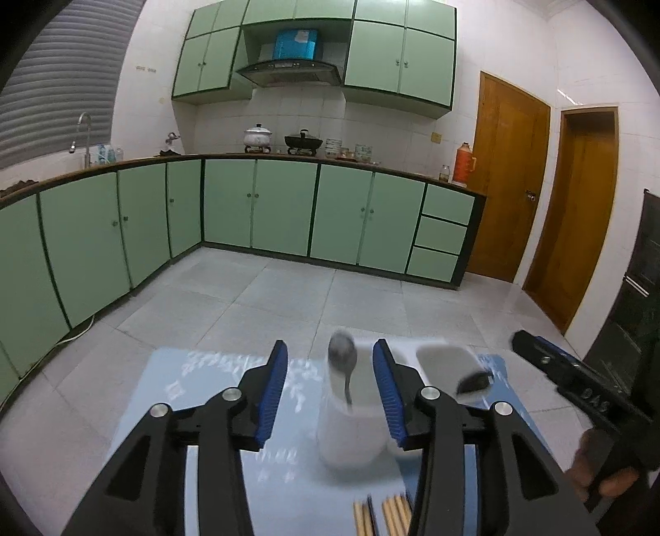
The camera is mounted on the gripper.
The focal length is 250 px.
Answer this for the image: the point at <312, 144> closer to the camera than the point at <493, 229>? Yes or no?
yes
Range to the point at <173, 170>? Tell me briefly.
Roughly 1.36 m.
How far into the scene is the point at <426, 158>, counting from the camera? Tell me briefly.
Roughly 1.92 m.
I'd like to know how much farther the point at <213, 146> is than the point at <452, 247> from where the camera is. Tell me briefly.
Roughly 0.40 m farther from the camera.
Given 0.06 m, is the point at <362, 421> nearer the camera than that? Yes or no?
no
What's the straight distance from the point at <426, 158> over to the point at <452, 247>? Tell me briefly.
Around 0.86 m.
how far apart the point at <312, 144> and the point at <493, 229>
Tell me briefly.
Estimated: 1.87 m.
